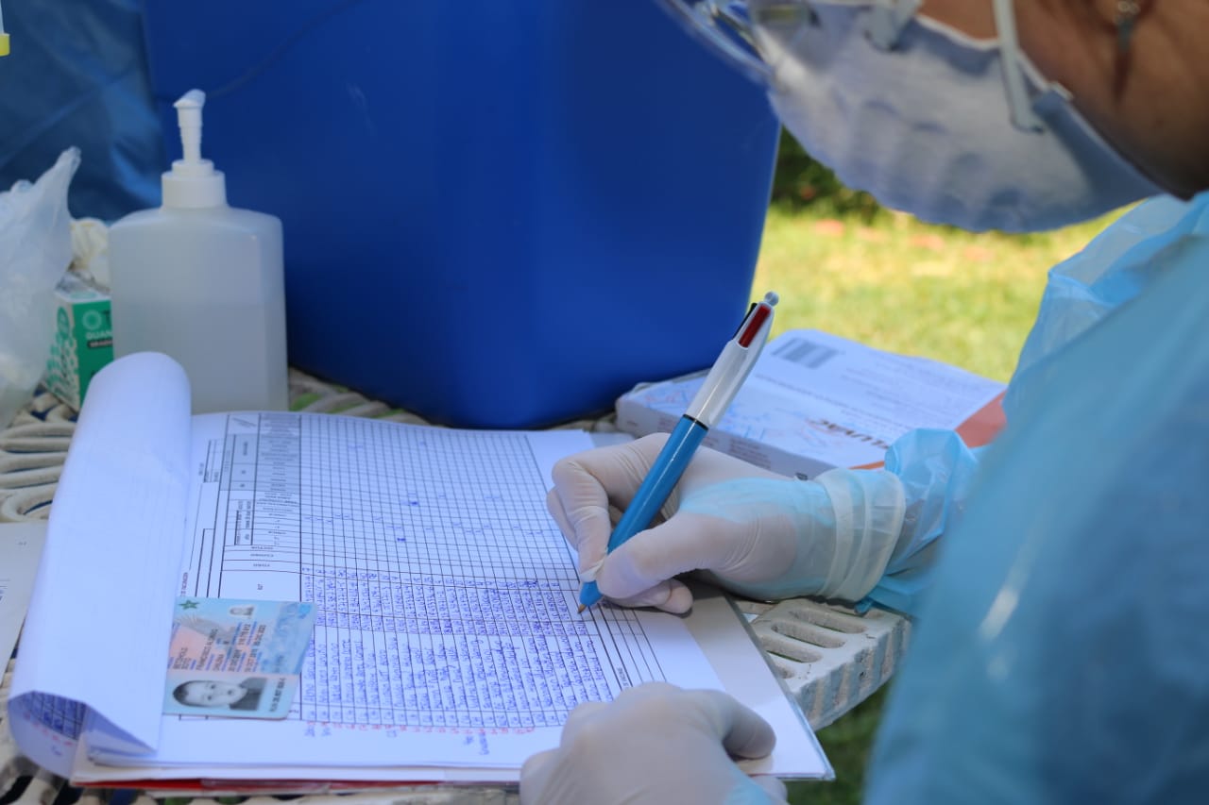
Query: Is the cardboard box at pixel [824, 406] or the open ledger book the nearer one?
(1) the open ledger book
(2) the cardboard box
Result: 1
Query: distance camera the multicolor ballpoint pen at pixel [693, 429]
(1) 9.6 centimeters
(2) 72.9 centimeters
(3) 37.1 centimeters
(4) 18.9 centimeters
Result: 2
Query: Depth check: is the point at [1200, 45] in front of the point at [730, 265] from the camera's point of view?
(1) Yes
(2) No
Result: 1
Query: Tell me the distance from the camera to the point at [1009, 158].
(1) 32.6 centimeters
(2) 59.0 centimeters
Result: 2
